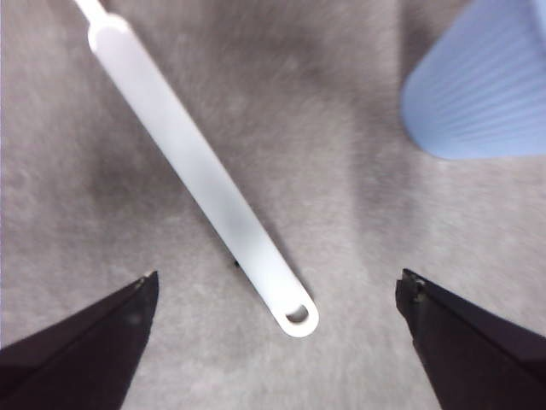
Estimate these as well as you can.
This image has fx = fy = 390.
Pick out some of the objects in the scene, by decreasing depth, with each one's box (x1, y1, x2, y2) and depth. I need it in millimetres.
white plastic handle utensil: [75, 0, 319, 337]; 170 mm
blue cup: [401, 0, 546, 159]; 150 mm

